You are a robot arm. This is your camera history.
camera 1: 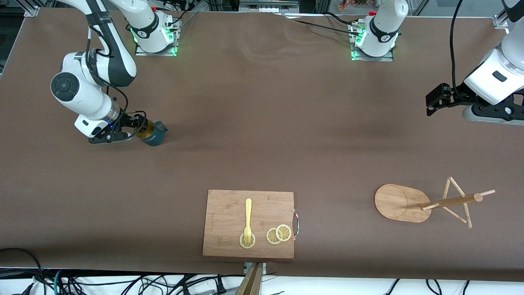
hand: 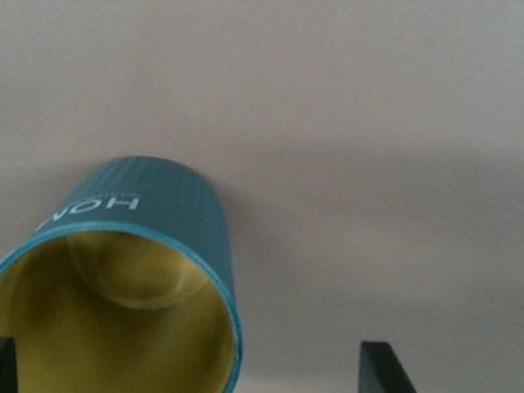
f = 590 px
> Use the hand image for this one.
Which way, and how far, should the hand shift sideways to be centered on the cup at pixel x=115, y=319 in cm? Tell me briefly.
For the cup at pixel x=115, y=319: 4.1 cm to the left.
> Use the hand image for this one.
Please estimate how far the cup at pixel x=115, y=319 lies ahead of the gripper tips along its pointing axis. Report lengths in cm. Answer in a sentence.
That'd be 9.6 cm.
